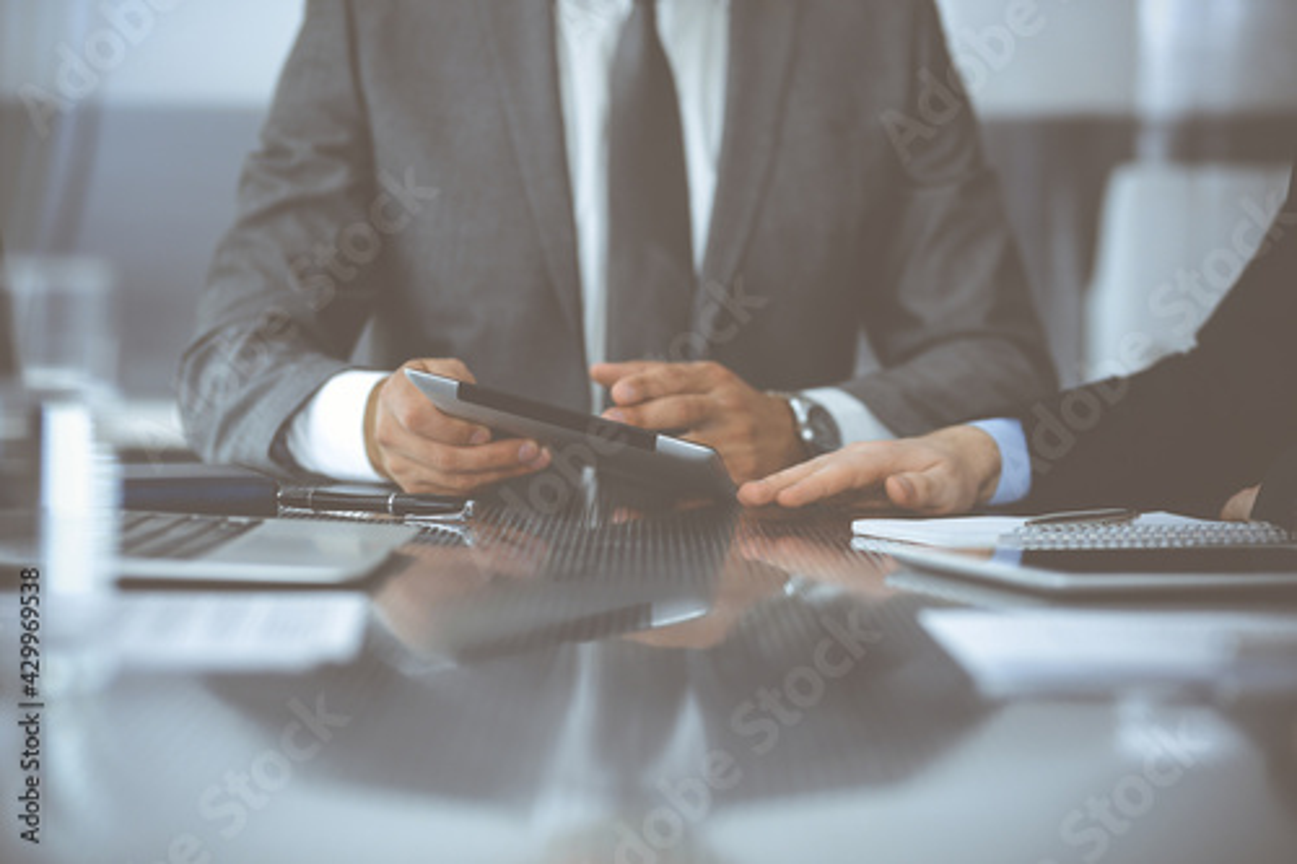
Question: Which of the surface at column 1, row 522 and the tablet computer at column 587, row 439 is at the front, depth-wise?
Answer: surface at column 1, row 522

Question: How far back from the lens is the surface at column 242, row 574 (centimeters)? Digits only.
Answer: 85.8

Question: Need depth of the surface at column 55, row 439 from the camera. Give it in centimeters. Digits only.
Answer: 94.3

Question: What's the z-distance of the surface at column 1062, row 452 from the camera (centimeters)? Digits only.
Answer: 131.0

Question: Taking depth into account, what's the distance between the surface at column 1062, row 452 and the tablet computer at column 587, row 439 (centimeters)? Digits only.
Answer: 38.9

